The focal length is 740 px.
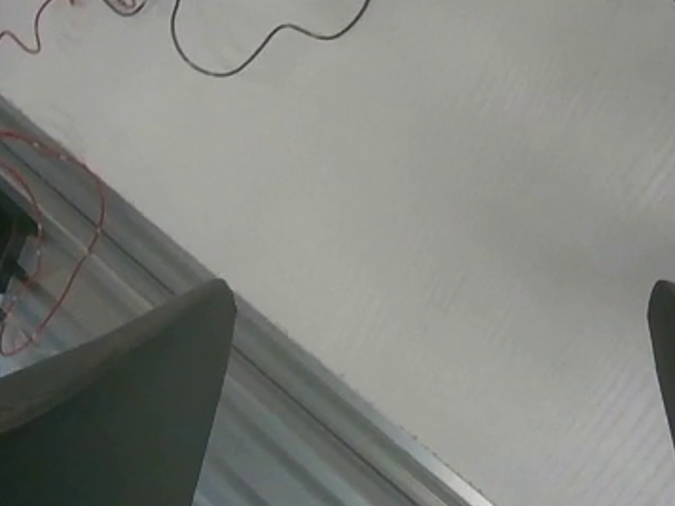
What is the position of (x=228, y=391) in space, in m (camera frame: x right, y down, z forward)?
(-0.054, 0.070, 0.389)

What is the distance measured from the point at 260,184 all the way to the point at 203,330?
0.775 ft

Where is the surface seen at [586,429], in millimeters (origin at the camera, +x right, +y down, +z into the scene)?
(101, 72, 291)

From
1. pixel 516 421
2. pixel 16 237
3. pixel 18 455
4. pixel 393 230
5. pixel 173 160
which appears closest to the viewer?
pixel 18 455

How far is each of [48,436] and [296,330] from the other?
277 mm

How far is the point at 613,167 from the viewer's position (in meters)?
0.278

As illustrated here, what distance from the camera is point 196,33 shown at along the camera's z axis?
1.265 ft

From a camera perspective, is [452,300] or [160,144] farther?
[160,144]

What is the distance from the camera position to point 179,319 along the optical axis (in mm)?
128

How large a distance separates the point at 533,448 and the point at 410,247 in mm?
101

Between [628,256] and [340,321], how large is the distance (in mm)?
137

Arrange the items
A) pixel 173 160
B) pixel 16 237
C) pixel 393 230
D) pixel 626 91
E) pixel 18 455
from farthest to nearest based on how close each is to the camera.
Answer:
pixel 16 237 > pixel 173 160 > pixel 393 230 > pixel 626 91 > pixel 18 455

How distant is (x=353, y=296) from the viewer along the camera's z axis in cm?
34.6

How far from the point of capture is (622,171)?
10.86 inches

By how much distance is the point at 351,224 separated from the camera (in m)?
0.344

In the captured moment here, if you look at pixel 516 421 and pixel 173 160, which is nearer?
pixel 516 421

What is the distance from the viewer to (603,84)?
0.278 m

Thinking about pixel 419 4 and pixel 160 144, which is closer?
pixel 419 4

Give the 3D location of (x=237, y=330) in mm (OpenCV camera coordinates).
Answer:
(-49, 39, 385)

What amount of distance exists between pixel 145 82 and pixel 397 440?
0.750 ft

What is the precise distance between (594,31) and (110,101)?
265 millimetres

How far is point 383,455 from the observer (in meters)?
0.343

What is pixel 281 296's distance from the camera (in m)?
0.368
